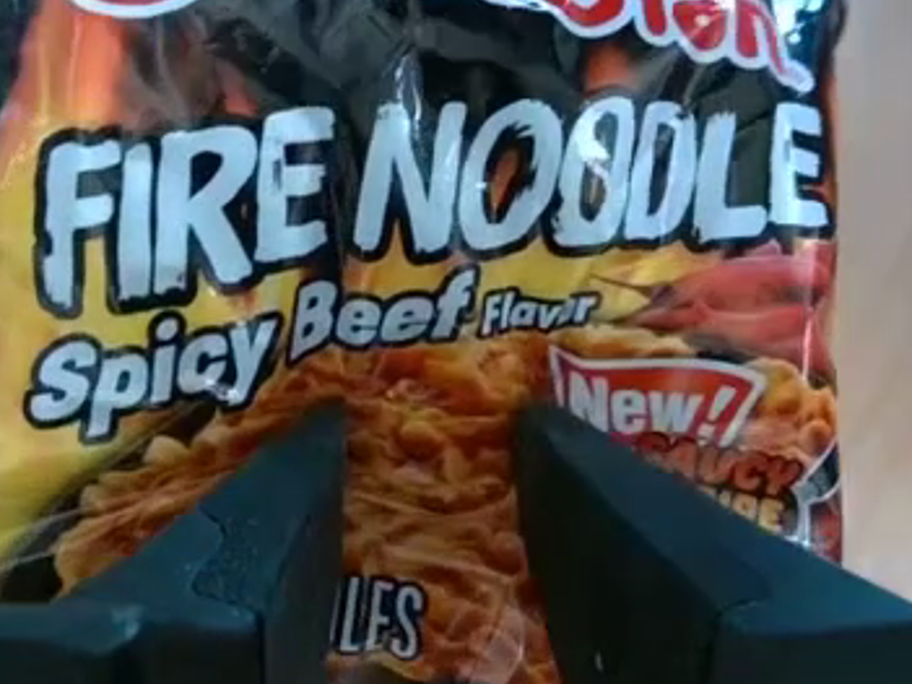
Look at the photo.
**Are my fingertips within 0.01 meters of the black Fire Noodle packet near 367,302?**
No.

